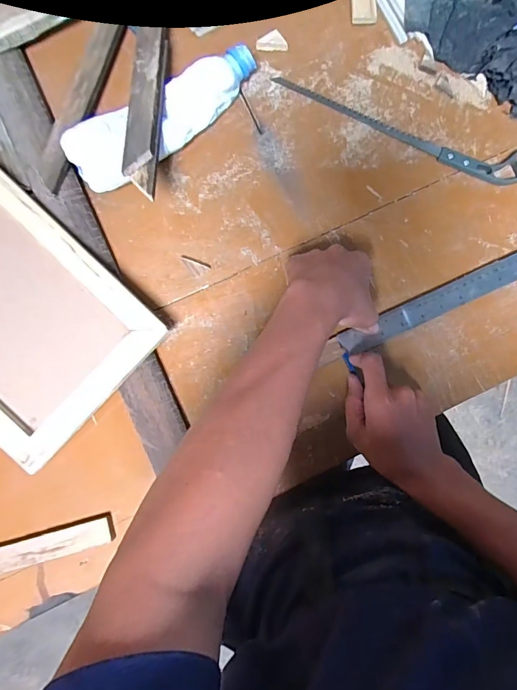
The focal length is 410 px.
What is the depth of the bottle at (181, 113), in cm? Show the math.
Opposite edges: (71, 164), (257, 65)
Physical size ≈ 23.3 cm
Apparent size = sqrt((257 - 71)^2 + (164 - 65)^2) = 211 px
Distance = focal length * physical size / apparent size = 410 * 23.3 / 211 = 45.3 cm
